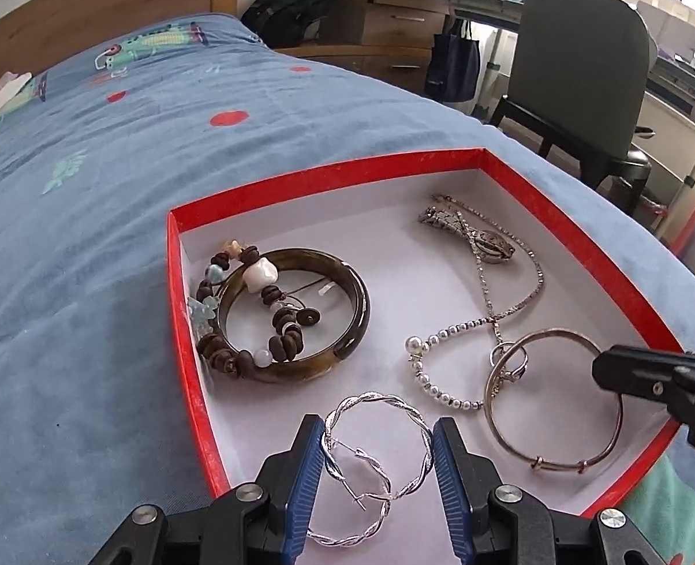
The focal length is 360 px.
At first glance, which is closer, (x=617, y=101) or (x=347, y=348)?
(x=347, y=348)

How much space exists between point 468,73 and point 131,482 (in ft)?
5.887

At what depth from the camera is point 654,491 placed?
0.328 feet

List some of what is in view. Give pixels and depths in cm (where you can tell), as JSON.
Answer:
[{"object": "white floor", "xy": [275, 414], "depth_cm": 13.3}, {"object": "beaded bracelet", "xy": [312, 257]}, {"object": "thin metal bangle", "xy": [553, 466]}, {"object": "pendant necklace", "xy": [492, 242]}, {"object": "twisted silver hoop", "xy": [370, 403]}, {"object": "dark chair", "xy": [572, 57], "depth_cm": 64.4}]

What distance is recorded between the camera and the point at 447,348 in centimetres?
15.9

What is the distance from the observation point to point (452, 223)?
21.3 centimetres

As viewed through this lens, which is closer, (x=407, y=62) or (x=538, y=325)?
(x=538, y=325)

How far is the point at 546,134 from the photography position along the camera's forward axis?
811mm

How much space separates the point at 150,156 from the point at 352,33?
148.9 cm

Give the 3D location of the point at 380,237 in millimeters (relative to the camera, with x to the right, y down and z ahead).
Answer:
(19, -27, 209)

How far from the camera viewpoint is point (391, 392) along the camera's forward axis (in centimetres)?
14.3

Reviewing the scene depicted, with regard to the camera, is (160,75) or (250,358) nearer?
(250,358)

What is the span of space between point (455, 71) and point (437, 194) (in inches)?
59.14

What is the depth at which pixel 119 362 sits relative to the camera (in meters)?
0.138

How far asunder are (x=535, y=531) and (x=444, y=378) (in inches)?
3.85

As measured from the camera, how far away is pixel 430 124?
13.79 inches

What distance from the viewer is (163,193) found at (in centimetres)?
23.9

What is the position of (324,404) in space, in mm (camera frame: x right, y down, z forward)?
(-10, 49, 137)
